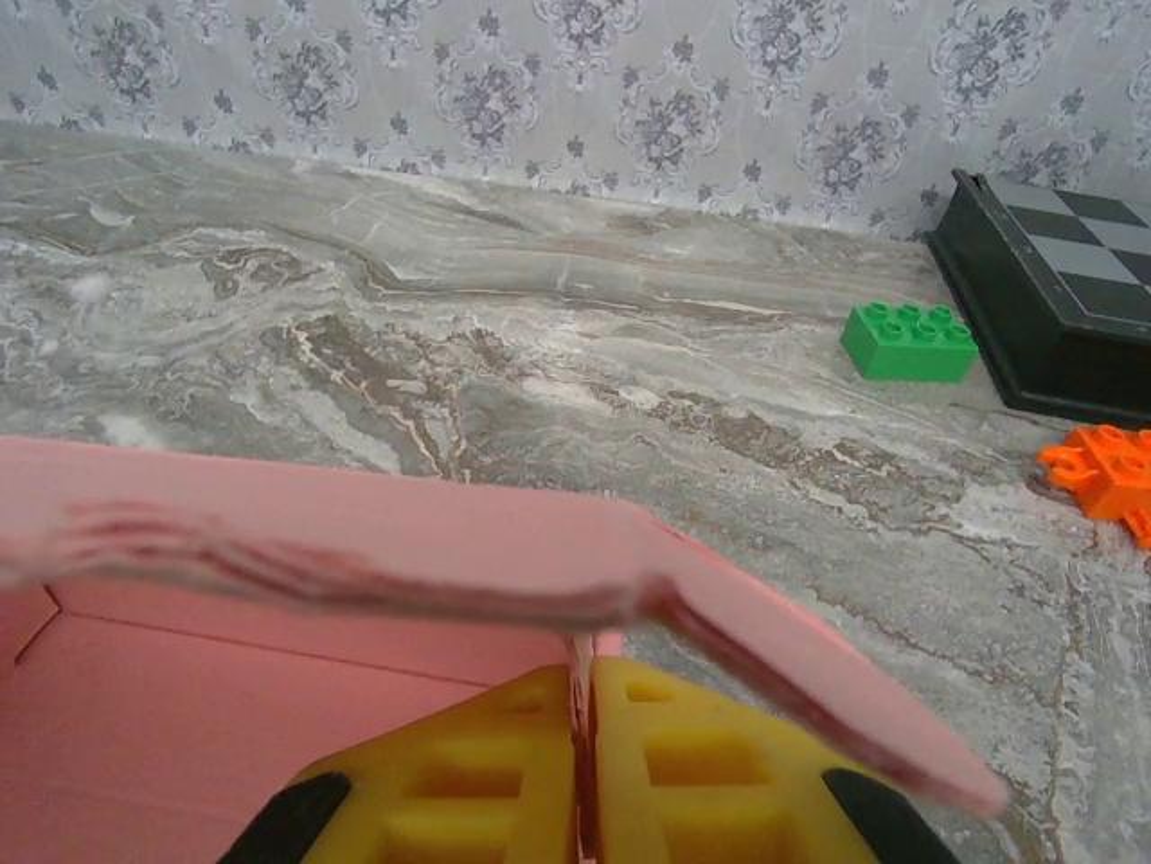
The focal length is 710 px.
Set the gripper width for the green Duplo brick: how wide is it, in m? A rough figure will do. Tell me briefly.

Just about 0.04 metres.

In three-dimensional space, how far apart are the orange toy located at (1101,463) and the green Duplo brick located at (896,342), in m? A rough figure will do. Answer in a sentence.

It's about 0.09 metres.

Which is the closer of the two, the green Duplo brick or the orange toy located at (1101,463)? Tell me briefly.

The orange toy.

